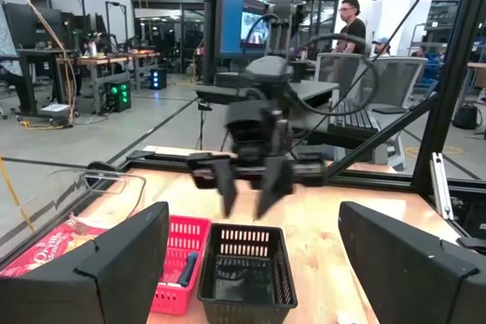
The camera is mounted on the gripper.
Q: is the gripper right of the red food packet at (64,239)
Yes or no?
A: yes
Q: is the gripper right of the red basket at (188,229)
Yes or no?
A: yes
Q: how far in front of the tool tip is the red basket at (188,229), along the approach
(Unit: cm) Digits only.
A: 32.0
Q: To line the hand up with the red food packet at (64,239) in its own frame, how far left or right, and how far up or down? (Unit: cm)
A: left by 24.9, down by 20.7
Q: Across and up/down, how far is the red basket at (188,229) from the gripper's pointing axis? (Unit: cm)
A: left by 7.0, down by 21.5
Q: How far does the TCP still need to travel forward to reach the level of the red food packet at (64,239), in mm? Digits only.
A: 279
